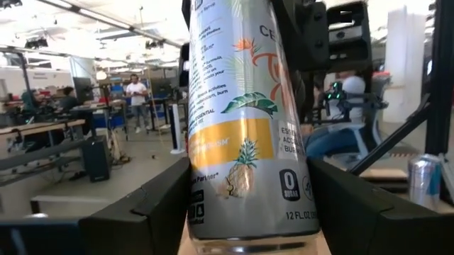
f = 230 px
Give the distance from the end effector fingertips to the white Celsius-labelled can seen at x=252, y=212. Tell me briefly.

0.033m, roughly.

